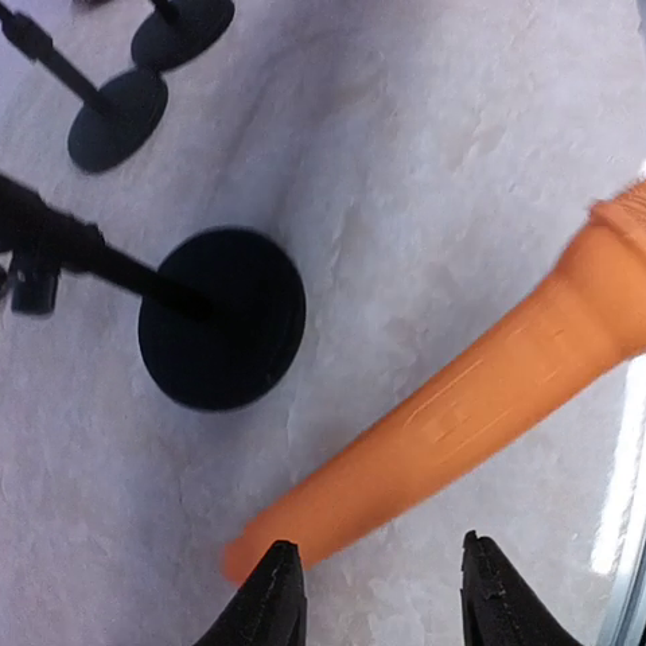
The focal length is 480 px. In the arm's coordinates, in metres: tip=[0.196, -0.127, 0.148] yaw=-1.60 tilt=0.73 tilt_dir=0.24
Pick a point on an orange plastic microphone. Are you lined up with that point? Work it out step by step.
Orange plastic microphone: pixel (637, 276)
Going straight down, the gripper lands at: (447, 488)
Gap right in the image ≈ 0.061 m
Gap up in the image ≈ 0.060 m
Image right, in the arm's axes = (cos(yaw), sin(yaw)) = (cos(-1.60), sin(-1.60)) = (-0.029, -1.000)
Image up, in the arm's axes = (-sin(yaw), cos(yaw)) = (1.000, -0.029)
Move = gap right · image right + gap up · image up = 0.061 · (-0.029, -1.000) + 0.060 · (1.000, -0.029) = (0.058, -0.063) m
New position = tip + move = (0.196, -0.127) + (0.058, -0.063) = (0.254, -0.190) m
Distance to move = √(0.058² + (-0.063)²) = 0.086 m
Lined up (within 0.02 m)? 0.086 ≥ 0.02, so no
